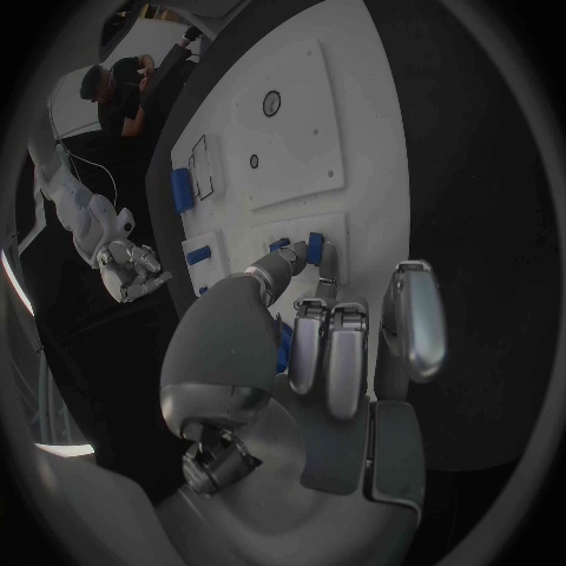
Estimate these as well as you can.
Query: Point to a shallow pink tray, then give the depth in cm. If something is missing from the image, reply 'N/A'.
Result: N/A
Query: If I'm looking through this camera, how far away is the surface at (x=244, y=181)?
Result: ~16.9 cm
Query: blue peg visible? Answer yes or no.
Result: Yes
